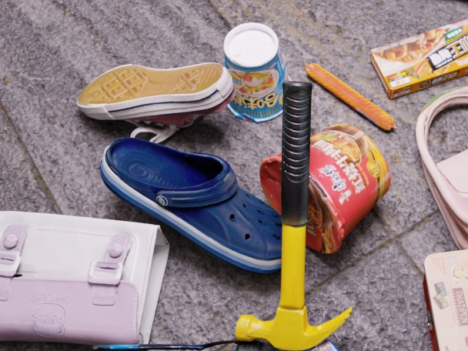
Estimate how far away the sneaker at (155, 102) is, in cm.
93.0
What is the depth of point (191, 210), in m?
0.783
